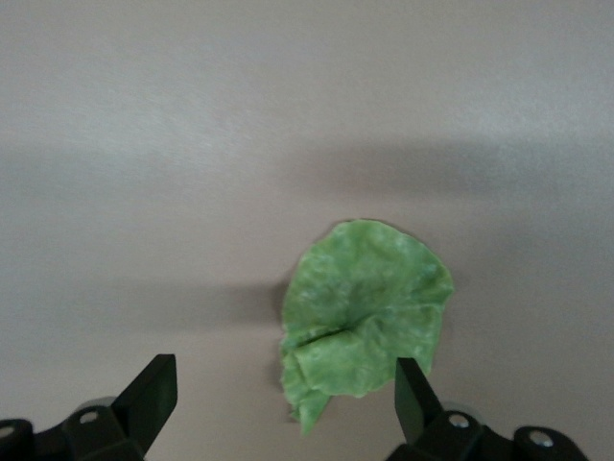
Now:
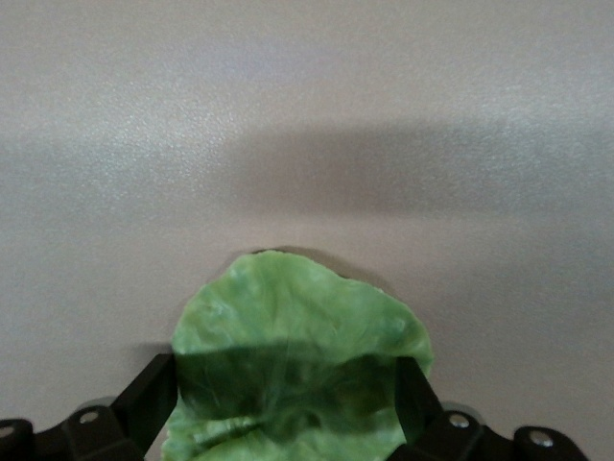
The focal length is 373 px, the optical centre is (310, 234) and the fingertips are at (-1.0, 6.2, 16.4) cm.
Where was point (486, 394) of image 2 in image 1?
[484, 313]
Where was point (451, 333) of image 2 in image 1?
[464, 274]
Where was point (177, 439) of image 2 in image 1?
[291, 338]
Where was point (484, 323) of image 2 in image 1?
[485, 268]
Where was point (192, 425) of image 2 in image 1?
[302, 330]
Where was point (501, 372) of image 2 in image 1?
[494, 299]
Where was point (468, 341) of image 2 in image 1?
[475, 279]
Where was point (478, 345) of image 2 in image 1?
[481, 282]
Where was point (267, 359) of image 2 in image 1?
[351, 287]
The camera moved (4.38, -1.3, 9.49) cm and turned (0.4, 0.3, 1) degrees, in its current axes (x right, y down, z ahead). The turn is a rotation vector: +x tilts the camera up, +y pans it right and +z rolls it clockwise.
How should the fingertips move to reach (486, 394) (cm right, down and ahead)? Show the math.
In image 1: (484, 313)
Lens distortion: small
Without the rotation = (484, 313) rotated by (-0.4, -0.3, -1) degrees = (483, 312)
Shift in y = 312 - 394 = -82 px
Pixels from centre = 312 - 234 = 78 px
Depth = (focal length × move down - pixels from centre × move ahead) / shift = (373 × (-1.3) - 78 × 9.49) / (-82) = (-484.9 - 740.22) / (-82) = -1225.12 / (-82) = 14.9 cm
Right of the camera = (x - centre x) × depth / focal length = (486 - 310) × 14.9 / 373 = 7.0 cm
Down from the camera = (y - centre y) × depth / focal length = (394 - 234) × 14.9 / 373 = 6.4 cm
From the fingertips = (right, down, depth) - fingertips = (7.0, 6.4, 14.9) - (-1.0, 6.2, 16.4) = (8.0, 0.2, -1.5) cm
Would the fingertips close on that exact spot? no
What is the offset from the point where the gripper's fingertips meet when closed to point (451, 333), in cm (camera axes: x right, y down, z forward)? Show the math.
In image 1: (464, 274)
Lens distortion: small
Without the rotation = (464, 274) rotated by (-0.4, -0.3, -1) degrees = (463, 274)
Shift in y = 274 - 333 = -59 px
Pixels from centre = 274 - 234 = 40 px
Depth = (focal length × move down - pixels from centre × move ahead) / shift = (373 × (-1.3) - 40 × 9.49) / (-59) = (-484.9 - 379.6) / (-59) = -864.5 / (-59) = 14.7 cm
Right of the camera = (x - centre x) × depth / focal length = (451 - 310) × 14.7 / 373 = 5.6 cm
Down from the camera = (y - centre y) × depth / focal length = (333 - 234) × 14.7 / 373 = 3.9 cm
From the fingertips = (right, down, depth) - fingertips = (5.6, 3.9, 14.7) - (-1.0, 6.2, 16.4) = (6.6, -2.3, -1.7) cm
Would the fingertips close on that exact spot? no
